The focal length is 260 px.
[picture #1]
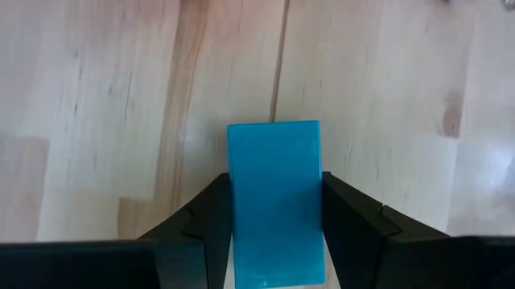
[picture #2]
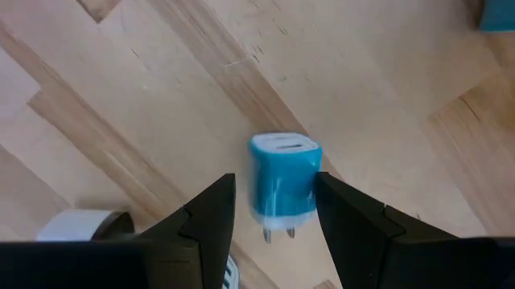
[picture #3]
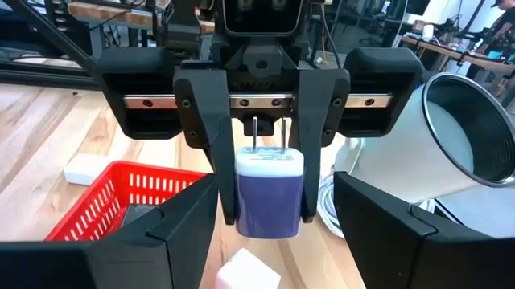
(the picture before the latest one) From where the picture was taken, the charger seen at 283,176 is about 10.7 cm away.
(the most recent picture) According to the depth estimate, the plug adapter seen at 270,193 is 10.3 cm from the camera.
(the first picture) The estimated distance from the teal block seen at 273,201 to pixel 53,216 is 8.9 cm.
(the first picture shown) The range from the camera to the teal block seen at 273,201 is 9.1 cm.
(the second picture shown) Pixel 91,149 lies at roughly 13.8 cm from the camera.
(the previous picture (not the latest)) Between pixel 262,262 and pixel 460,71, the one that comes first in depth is pixel 460,71.
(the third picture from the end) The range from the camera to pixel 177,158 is 10.7 cm.
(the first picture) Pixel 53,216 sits 10.4 cm from the camera.
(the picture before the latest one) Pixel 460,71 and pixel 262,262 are 14.0 cm apart.
